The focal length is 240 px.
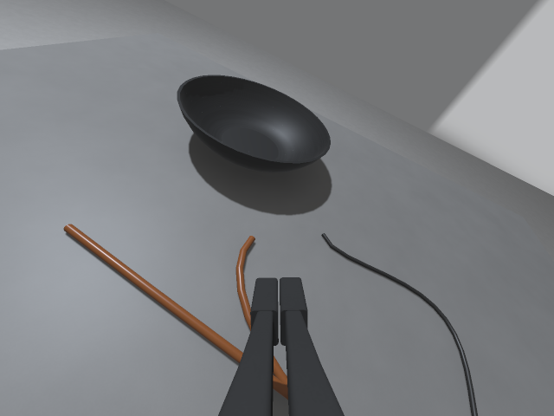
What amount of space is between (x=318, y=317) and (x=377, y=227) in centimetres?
15.4

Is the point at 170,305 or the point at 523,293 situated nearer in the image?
the point at 170,305

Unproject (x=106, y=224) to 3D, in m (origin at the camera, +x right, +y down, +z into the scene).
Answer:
(-0.131, 0.013, 0.188)

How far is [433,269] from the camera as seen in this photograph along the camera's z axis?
11.12 inches

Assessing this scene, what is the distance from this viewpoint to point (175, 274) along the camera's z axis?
180 millimetres

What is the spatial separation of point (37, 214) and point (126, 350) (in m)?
0.120

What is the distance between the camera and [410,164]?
47.1cm

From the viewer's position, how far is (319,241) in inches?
9.91

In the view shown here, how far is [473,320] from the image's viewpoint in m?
0.249

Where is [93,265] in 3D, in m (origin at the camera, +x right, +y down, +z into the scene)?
(-0.124, 0.039, 0.165)

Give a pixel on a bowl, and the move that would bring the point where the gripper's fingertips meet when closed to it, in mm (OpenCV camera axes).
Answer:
[252, 124], offset (-37, -164, 234)

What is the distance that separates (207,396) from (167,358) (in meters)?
0.032

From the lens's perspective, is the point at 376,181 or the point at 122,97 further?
the point at 376,181

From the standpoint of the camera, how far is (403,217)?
335 millimetres

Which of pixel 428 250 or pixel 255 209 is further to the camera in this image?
pixel 428 250

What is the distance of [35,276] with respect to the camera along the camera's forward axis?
0.150 metres

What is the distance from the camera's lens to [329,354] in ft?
0.585

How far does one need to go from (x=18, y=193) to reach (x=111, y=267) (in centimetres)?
9.4
